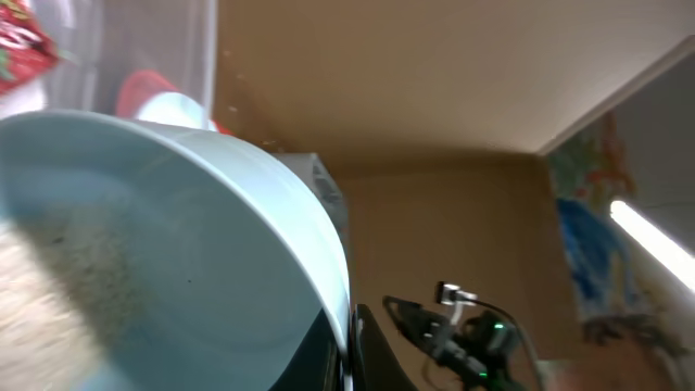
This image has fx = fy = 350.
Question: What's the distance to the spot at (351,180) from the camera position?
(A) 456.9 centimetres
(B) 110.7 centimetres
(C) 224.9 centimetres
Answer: B

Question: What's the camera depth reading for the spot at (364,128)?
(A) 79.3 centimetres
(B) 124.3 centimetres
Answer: A

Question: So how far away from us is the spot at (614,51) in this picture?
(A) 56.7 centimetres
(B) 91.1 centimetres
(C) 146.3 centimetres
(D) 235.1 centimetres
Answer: A

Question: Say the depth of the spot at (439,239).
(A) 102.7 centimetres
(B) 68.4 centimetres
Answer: A

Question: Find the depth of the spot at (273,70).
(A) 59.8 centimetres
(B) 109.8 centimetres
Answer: A

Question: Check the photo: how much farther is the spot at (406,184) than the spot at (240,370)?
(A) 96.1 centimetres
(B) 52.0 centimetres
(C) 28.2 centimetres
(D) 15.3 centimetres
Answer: A

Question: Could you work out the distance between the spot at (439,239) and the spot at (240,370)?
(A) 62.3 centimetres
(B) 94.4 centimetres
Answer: B

